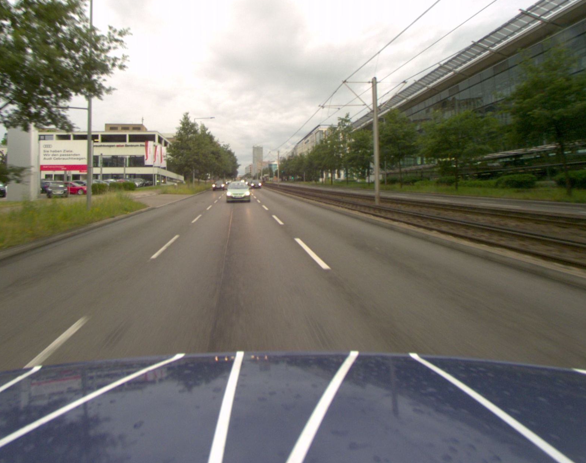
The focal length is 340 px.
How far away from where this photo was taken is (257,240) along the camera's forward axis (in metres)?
9.46

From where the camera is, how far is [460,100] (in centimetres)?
5735

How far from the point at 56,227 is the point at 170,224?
4077 mm

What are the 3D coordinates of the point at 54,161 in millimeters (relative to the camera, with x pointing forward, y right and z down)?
(33969, -27265, -7745)

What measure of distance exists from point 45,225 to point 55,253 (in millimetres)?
2754

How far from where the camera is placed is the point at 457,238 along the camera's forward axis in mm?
9531

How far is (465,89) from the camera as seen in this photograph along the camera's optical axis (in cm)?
5492

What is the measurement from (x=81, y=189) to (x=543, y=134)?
4347 cm

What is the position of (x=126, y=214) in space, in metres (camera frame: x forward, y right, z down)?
(14.50, -7.71, -0.71)

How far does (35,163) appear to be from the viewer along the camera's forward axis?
1972 cm

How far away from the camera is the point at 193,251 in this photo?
26.4 feet

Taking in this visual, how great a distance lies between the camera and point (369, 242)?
9141 mm

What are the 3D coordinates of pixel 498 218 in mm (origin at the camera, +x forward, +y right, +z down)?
(13191, 6964, -566)

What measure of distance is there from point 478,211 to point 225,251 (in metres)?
12.9

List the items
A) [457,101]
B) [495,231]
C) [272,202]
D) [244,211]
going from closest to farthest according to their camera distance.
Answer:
1. [495,231]
2. [244,211]
3. [272,202]
4. [457,101]

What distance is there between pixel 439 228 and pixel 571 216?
21.5 feet

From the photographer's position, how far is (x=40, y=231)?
892 cm

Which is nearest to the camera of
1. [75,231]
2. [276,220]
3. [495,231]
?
[75,231]

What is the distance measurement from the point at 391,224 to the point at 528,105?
60.5 feet

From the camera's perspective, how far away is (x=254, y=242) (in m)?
9.08

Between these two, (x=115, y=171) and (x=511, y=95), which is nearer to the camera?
(x=511, y=95)

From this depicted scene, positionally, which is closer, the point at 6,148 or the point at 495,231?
the point at 495,231

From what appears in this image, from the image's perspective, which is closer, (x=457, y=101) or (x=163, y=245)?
(x=163, y=245)
